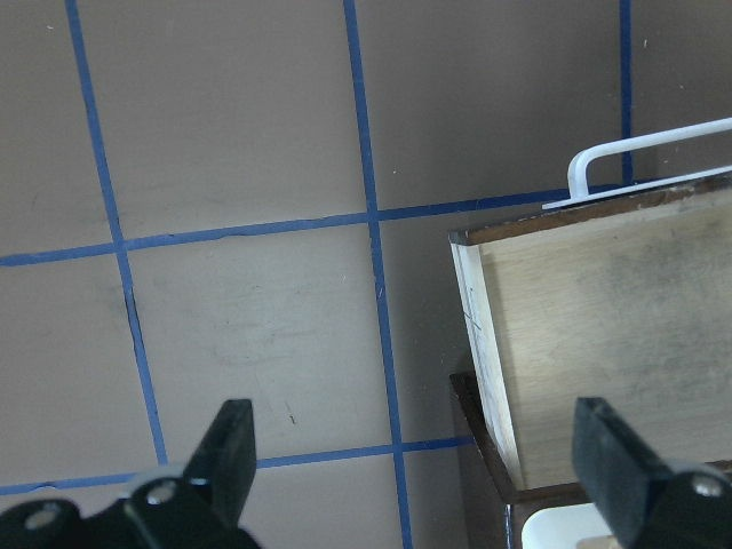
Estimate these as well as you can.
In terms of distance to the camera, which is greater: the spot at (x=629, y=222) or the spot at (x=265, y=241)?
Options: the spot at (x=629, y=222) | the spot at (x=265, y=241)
the spot at (x=265, y=241)
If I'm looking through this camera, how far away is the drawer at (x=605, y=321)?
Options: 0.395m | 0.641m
0.395m
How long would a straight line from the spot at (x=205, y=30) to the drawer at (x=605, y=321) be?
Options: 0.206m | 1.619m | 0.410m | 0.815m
0.410m
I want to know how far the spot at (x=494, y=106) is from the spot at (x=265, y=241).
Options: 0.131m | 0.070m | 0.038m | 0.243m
0.243m
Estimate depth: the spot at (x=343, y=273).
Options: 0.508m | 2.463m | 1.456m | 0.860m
0.508m
